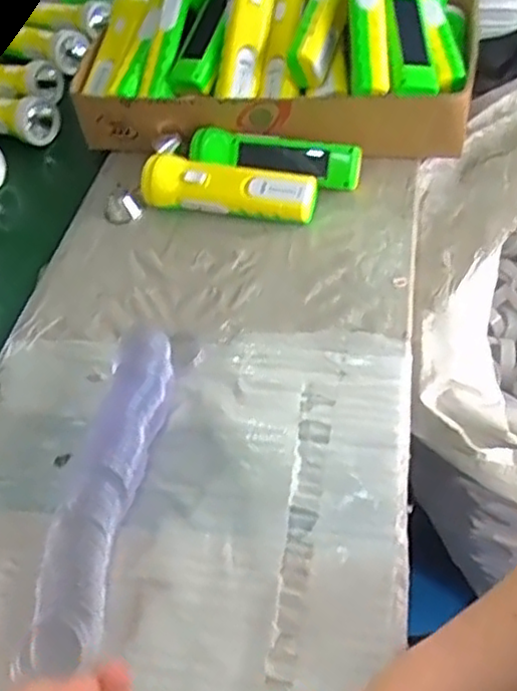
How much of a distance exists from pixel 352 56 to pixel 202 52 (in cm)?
12.9

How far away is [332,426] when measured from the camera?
48.9cm

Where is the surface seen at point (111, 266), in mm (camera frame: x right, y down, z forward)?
(-126, -68, 597)

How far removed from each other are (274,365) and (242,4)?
293 millimetres

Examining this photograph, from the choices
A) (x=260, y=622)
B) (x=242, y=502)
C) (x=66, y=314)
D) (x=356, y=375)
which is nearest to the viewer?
(x=260, y=622)

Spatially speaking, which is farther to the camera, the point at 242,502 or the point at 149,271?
the point at 149,271

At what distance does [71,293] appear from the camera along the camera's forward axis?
23.01 inches

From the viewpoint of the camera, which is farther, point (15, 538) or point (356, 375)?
point (356, 375)

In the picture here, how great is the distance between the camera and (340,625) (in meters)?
0.413

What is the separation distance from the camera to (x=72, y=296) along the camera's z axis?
0.581 metres

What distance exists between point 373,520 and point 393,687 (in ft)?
0.426

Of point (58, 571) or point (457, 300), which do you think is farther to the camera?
point (457, 300)

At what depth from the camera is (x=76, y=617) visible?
42.5 centimetres

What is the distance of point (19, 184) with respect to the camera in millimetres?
697

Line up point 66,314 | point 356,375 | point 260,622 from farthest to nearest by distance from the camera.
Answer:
point 66,314 → point 356,375 → point 260,622

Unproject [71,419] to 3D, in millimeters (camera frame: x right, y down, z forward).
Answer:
(-136, 53, 513)

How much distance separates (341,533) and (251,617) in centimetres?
7.3

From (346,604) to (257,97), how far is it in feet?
1.304

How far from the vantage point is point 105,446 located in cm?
47.8

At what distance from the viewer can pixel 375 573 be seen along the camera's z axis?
42.8cm

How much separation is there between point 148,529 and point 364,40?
0.394 m

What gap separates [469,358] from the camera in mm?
586

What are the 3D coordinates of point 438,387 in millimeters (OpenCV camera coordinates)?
(148, 34, 572)
